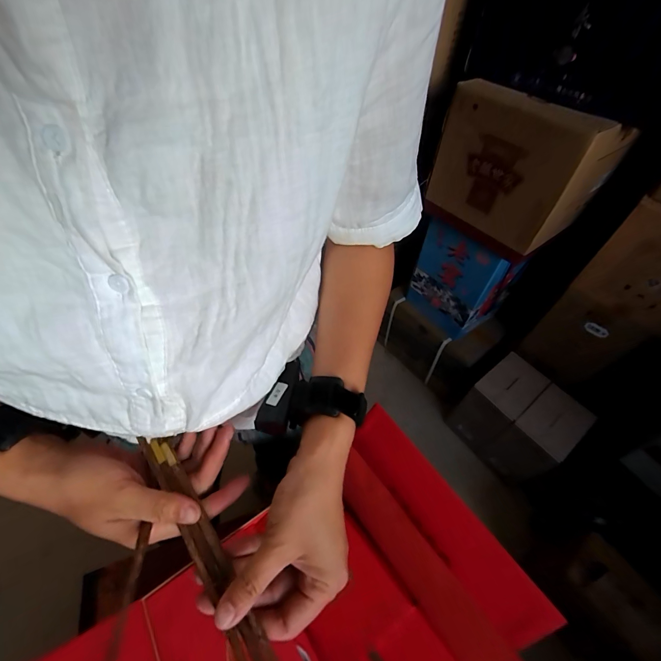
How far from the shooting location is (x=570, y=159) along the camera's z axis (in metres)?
0.64

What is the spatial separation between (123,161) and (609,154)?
0.84 metres

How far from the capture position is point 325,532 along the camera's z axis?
24.6 cm

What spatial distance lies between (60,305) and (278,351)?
16.4 centimetres

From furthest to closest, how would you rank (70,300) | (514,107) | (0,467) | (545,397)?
1. (545,397)
2. (514,107)
3. (0,467)
4. (70,300)

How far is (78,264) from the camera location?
0.18 metres

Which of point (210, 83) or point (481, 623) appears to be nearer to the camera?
point (210, 83)

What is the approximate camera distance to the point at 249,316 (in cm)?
21.2

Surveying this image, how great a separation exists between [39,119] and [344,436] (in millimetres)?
263

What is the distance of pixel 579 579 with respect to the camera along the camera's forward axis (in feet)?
3.11

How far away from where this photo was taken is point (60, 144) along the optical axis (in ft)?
0.48

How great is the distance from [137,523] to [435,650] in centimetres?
35.7

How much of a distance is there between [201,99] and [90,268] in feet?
0.34

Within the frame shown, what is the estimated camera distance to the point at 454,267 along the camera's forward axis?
1.09 meters

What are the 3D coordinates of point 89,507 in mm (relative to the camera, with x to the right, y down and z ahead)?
(-174, 128, 240)

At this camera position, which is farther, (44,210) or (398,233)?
(398,233)

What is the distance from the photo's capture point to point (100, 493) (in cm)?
24.2

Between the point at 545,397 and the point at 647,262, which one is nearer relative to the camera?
the point at 647,262

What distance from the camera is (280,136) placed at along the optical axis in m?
0.17

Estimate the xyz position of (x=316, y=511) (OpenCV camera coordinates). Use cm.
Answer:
(-1.1, 13.4, 24.6)

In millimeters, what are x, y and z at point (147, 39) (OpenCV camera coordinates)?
(-77, -123, 140)

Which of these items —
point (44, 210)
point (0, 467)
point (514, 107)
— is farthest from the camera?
point (514, 107)

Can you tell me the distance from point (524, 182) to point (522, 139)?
87 mm
